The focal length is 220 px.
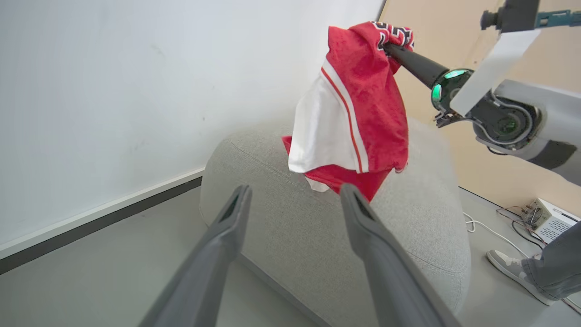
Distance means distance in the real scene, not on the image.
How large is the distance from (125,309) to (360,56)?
0.621 meters

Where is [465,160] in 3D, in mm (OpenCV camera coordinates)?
(1130, -83, 1405)

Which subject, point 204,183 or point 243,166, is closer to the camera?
point 243,166

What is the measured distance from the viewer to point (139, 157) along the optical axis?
0.569 meters

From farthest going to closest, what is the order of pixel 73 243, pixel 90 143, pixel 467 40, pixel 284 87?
pixel 467 40 > pixel 284 87 > pixel 73 243 > pixel 90 143

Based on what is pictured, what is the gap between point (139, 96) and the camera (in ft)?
1.632

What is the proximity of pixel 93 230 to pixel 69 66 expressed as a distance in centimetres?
40.1

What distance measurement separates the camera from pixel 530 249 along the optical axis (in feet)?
3.447

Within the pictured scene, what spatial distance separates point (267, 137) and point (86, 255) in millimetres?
514

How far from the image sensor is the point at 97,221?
549 millimetres

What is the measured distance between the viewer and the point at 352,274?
364mm

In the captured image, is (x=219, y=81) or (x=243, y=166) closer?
(x=243, y=166)

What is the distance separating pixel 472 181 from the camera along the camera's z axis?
1.424 metres

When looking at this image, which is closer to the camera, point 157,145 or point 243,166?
point 243,166

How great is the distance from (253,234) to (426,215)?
33.1 cm

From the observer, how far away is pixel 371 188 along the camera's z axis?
0.970ft

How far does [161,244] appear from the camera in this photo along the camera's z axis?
0.583 metres

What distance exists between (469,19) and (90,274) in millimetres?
1963

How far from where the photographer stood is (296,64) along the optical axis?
956 millimetres

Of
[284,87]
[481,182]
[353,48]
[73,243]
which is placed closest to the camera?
[353,48]

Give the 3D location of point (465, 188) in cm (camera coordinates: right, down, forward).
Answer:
(117.6, 10.7, 146.2)

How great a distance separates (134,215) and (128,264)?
0.541 ft

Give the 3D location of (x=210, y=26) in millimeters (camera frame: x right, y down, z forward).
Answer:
(-206, -375, 555)
